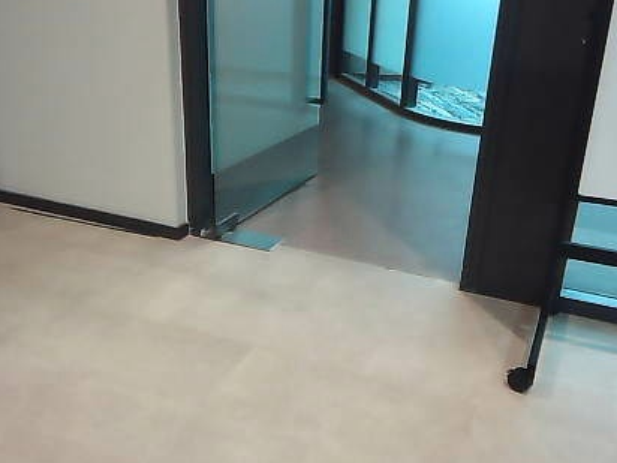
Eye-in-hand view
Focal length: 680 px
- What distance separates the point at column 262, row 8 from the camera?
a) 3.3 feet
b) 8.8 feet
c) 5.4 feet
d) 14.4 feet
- b)
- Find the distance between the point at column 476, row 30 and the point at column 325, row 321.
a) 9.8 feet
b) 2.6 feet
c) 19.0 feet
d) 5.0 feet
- a)
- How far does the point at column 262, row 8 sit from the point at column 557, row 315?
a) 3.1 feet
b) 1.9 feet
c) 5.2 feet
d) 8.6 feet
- c)
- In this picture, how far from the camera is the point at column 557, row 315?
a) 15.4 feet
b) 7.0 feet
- b)
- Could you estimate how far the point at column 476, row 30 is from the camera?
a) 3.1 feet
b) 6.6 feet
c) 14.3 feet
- c)
